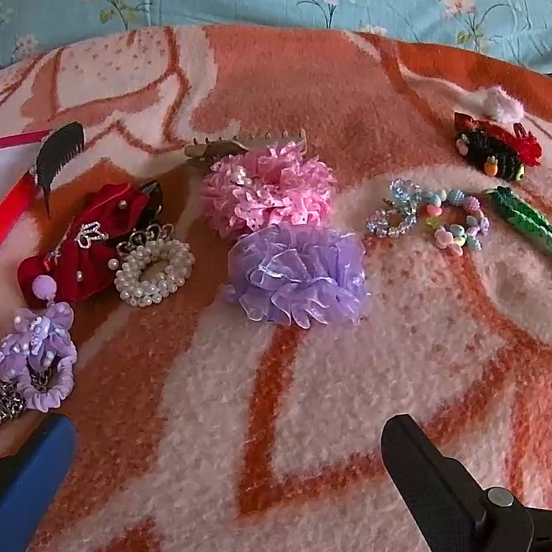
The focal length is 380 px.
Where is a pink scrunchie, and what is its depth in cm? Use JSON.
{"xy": [267, 188], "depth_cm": 22.8}
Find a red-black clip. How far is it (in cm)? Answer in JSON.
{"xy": [495, 145], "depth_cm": 26.7}
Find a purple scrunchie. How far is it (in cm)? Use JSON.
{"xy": [295, 272], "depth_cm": 17.0}
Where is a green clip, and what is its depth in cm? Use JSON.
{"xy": [529, 226], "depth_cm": 21.3}
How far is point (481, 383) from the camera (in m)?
0.15
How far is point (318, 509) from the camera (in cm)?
13.0
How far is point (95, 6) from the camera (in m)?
0.45
